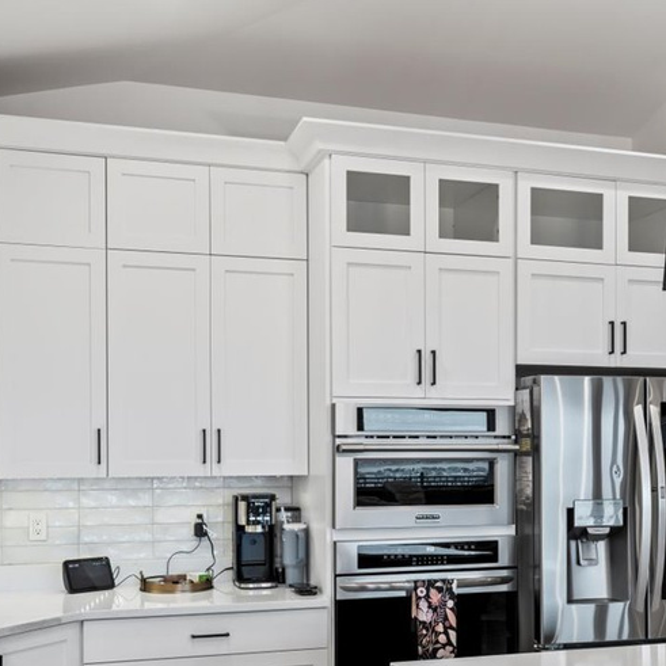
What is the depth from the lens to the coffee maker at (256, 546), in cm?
387.5
